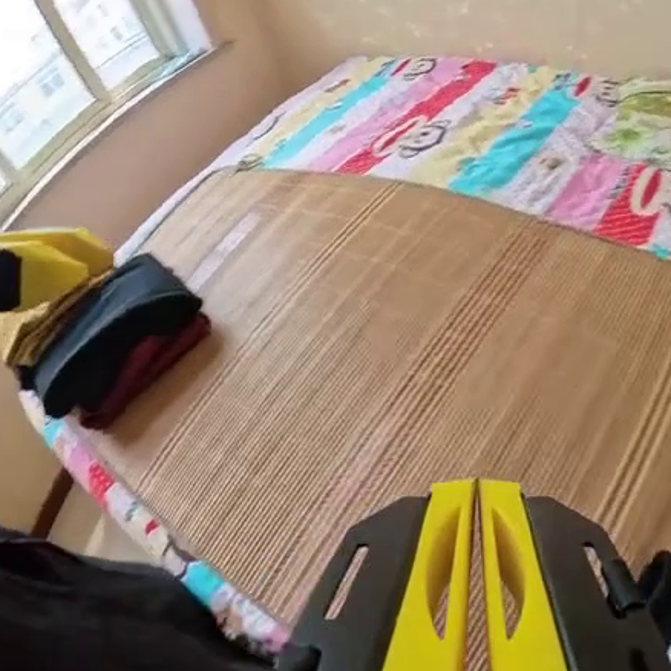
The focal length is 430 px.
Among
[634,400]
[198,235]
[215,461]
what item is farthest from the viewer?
[198,235]

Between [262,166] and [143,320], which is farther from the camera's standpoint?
[262,166]

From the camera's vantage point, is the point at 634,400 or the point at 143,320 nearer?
the point at 634,400

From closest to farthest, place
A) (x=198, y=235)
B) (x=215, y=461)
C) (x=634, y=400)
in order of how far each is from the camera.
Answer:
1. (x=634, y=400)
2. (x=215, y=461)
3. (x=198, y=235)

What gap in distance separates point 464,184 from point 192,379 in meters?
0.617

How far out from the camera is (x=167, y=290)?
2.542ft

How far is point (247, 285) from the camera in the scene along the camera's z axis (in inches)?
34.40

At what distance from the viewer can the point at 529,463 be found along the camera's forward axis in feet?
1.476

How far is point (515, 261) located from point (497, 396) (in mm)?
256

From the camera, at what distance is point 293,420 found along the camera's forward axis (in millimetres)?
622

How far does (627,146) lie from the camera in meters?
0.789

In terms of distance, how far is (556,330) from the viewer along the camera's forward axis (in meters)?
0.554

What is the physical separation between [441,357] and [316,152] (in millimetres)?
789

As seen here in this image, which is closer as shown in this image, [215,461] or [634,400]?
[634,400]

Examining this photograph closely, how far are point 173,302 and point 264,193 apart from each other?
17.46 inches

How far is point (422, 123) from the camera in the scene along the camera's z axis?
107.5 centimetres

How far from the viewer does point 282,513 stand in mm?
536

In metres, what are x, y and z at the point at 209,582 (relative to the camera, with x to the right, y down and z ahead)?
(-0.189, 0.308, 0.515)

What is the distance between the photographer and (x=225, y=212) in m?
1.126

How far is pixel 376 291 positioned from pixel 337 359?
13.6cm

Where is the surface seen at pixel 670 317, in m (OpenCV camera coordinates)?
(0.462, -0.063, 0.506)

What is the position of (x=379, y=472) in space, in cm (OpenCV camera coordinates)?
(5.1, 16.7, 51.7)

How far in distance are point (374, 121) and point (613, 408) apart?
100.9 cm
